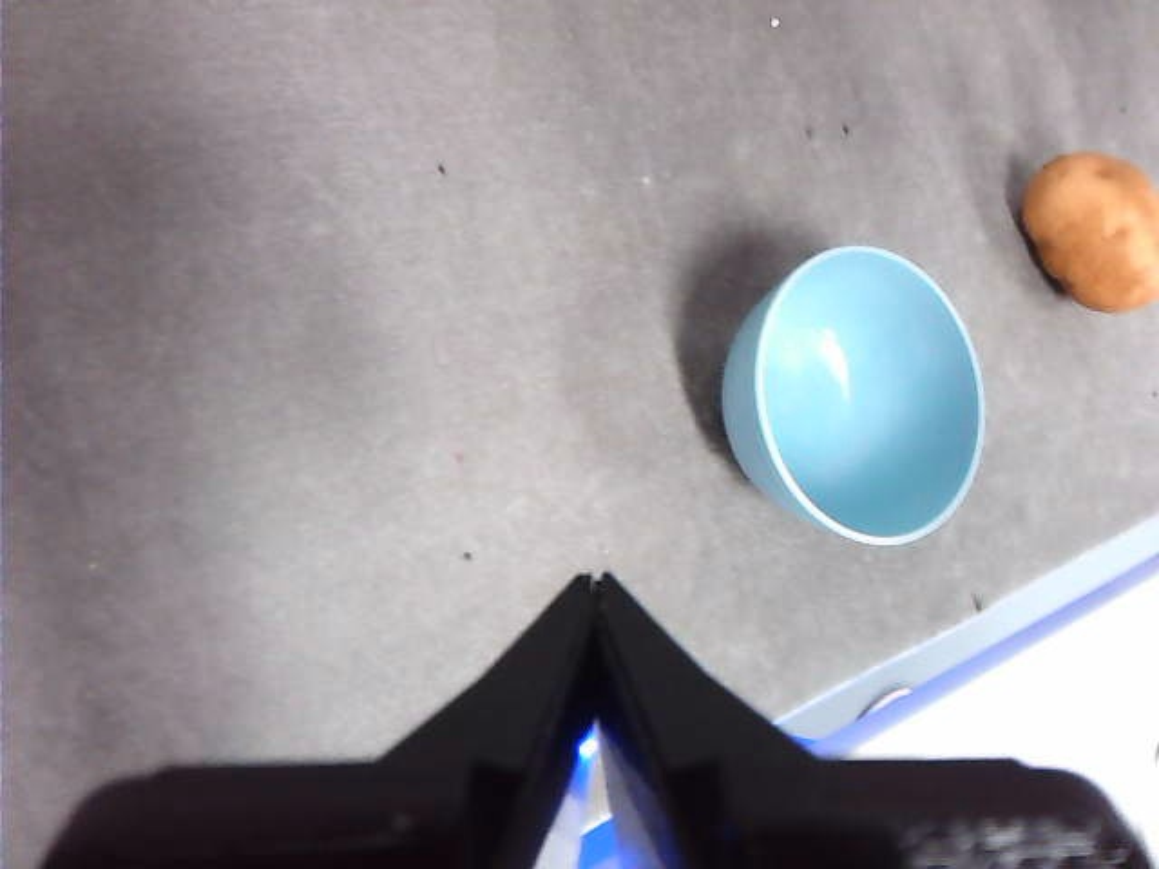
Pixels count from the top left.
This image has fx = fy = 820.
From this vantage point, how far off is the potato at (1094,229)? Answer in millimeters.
That's 436 mm.
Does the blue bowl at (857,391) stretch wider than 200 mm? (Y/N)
N
